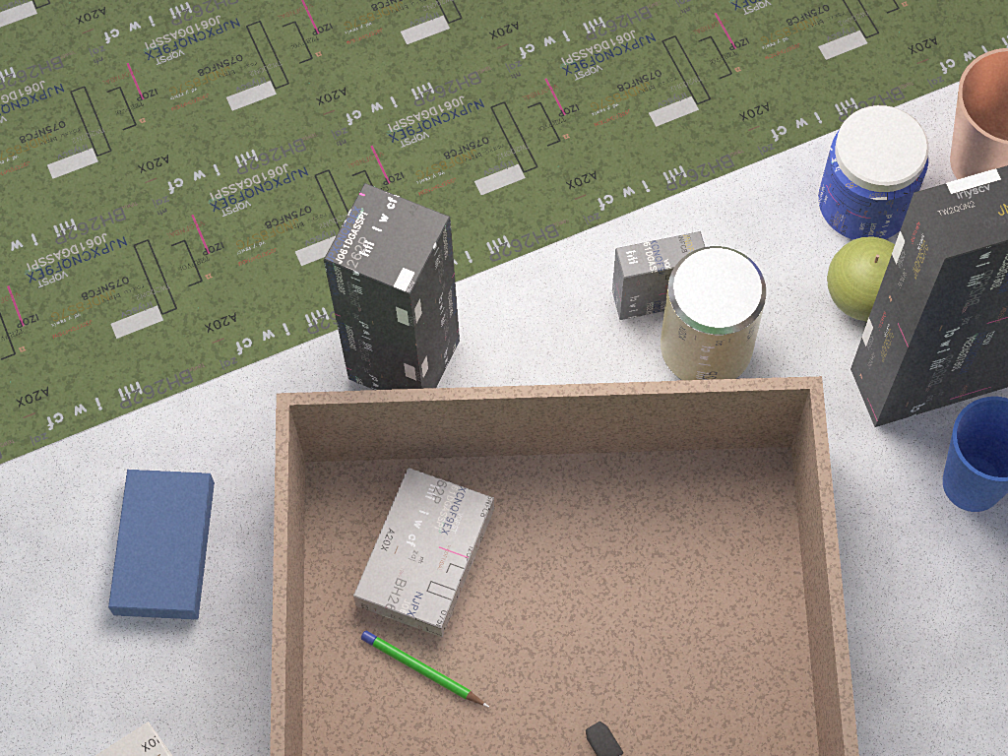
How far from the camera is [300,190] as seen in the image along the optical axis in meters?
2.48

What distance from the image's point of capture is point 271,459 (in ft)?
5.27

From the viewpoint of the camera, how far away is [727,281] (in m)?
1.54

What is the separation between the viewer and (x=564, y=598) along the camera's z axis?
5.100 ft

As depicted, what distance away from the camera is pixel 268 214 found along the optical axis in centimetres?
246.6

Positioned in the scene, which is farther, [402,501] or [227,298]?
[227,298]

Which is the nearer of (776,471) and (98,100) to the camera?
(776,471)

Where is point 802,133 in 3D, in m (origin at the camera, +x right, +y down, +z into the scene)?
(0.365, -0.299, 2.501)

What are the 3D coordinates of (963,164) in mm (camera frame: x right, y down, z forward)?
(374, -173, 1664)

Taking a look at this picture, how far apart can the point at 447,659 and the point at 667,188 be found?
1.06m

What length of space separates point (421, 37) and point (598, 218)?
0.34 metres

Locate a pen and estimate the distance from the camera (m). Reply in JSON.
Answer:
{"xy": [420, 667], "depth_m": 1.527}

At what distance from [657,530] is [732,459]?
84mm

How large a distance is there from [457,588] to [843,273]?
0.39 meters

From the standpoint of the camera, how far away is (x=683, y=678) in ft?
5.02

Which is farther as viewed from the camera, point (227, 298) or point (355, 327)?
point (227, 298)

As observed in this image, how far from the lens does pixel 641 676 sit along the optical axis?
1530 millimetres

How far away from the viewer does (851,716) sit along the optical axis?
55.02 inches
